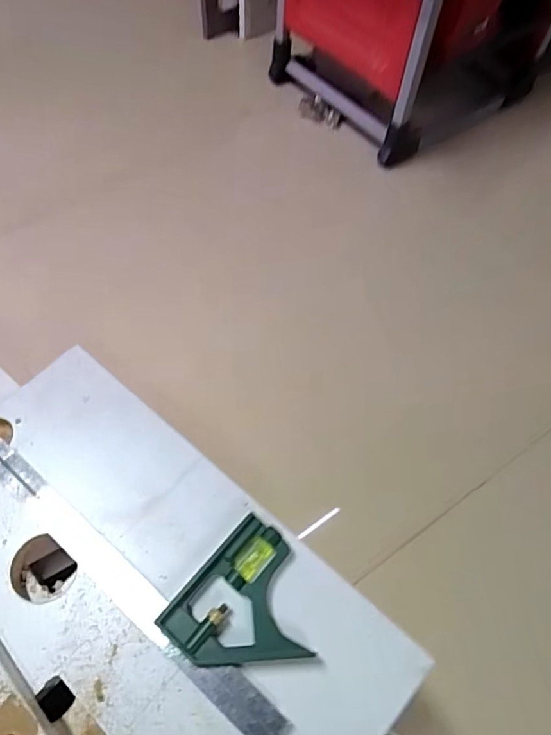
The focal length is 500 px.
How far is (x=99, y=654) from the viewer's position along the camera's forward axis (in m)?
0.314

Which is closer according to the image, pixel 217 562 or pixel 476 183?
pixel 217 562

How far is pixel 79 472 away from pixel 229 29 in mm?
1174

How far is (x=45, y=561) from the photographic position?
38.0cm

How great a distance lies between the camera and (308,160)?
1.079m

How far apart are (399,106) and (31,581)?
902 millimetres

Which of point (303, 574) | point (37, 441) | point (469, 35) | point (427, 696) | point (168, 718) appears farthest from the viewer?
point (469, 35)

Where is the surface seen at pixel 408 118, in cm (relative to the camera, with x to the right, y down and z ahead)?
(21.6, -41.1, 93.4)

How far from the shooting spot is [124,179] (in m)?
1.270

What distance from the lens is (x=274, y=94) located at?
3.583ft

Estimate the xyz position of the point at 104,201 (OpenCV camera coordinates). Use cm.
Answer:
(-43.7, -40.3, 127.4)

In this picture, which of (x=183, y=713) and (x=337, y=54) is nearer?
(x=183, y=713)

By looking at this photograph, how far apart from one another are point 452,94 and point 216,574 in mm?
1066

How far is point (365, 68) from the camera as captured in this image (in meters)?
0.933

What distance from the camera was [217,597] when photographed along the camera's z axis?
0.338 m

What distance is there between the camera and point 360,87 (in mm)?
972

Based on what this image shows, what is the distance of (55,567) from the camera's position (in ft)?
1.238

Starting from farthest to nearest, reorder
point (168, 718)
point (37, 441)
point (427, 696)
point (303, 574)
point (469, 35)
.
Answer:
point (469, 35) > point (427, 696) > point (37, 441) > point (303, 574) > point (168, 718)

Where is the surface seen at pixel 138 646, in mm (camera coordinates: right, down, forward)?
(-95, 192, 318)

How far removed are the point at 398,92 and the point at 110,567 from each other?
2.873 ft

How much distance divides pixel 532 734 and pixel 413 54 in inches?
38.54

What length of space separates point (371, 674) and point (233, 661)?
0.301 feet

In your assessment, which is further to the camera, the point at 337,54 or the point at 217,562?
the point at 337,54
